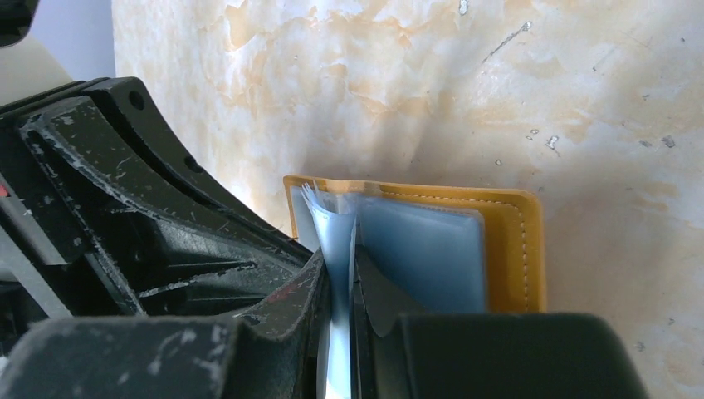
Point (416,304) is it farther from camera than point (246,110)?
no
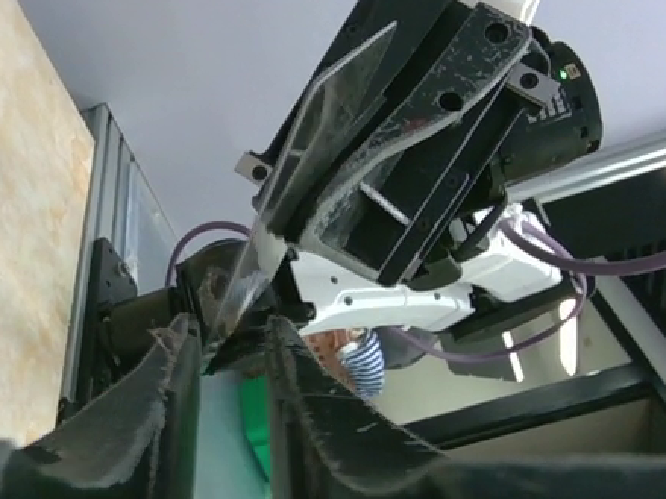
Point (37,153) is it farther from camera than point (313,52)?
no
